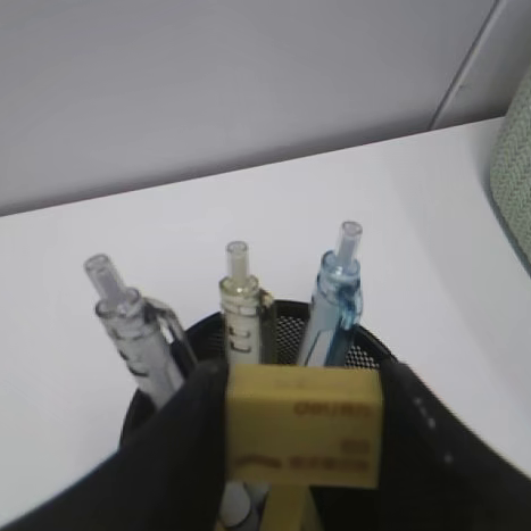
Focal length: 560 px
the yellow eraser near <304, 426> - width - 2.9cm
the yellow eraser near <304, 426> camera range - 10.5cm
